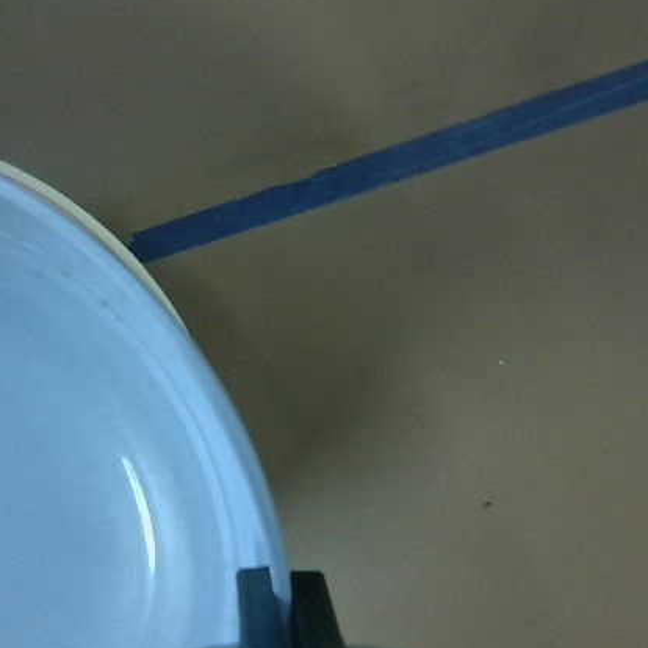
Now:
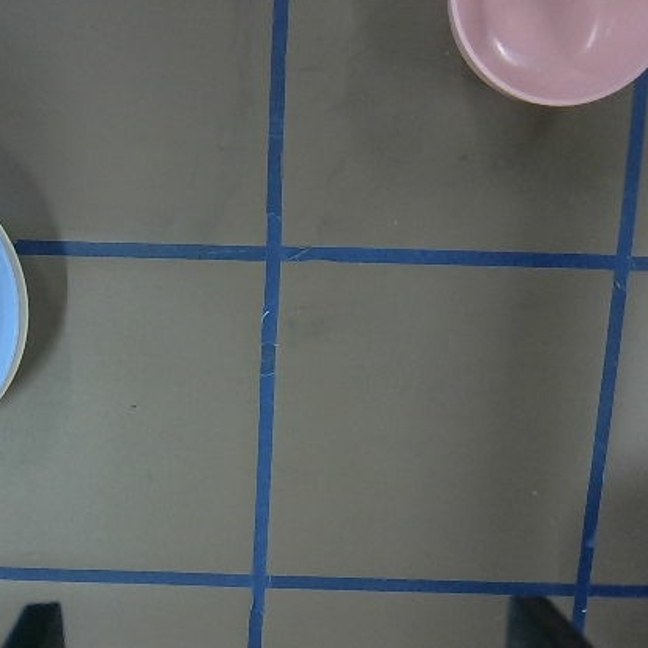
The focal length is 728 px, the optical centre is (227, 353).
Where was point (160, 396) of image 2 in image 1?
[542, 472]
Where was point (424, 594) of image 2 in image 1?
out of view
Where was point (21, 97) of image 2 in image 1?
out of view
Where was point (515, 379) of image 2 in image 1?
out of view
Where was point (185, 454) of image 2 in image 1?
[634, 580]
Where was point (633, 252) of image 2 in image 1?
out of view
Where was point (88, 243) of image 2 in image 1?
[282, 188]
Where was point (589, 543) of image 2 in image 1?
out of view
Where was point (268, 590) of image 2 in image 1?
out of view
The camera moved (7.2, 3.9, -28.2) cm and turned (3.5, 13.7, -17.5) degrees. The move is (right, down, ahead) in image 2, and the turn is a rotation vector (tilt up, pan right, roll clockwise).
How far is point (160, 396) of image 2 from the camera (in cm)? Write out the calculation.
Same point in image 1: (542, 472)
Lens distortion: small
Corrected for the turn = (542, 472) rotated by (-3.5, -13.7, 17.5) degrees = (304, 568)
Shift in y = 568 - 396 = 172 px
Pixels from centre = 568 - 353 = 215 px
Depth = (focal length · move down - pixels from centre · move ahead) / shift = (728 · 3.9 - 215 · (-28.2)) / 172 = (2839.2 - (-6063)) / 172 = 8902.2 / 172 = 51.8 cm
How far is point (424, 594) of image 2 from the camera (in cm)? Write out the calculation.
Same point in image 1: out of view, so can't triangulate
Estimated depth ≈ 53.9 cm
